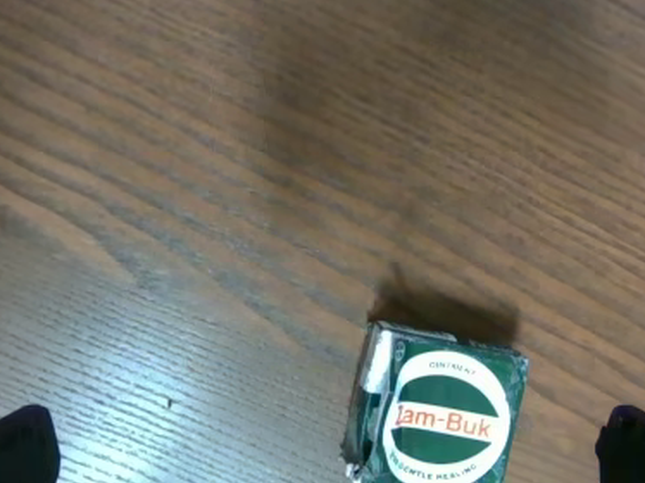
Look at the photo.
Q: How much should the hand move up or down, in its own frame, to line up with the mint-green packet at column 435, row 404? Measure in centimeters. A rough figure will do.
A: down: 8
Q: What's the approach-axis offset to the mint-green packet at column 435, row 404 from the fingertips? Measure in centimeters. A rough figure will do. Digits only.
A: 10
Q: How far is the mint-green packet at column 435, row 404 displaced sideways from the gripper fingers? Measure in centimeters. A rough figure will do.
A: right: 4
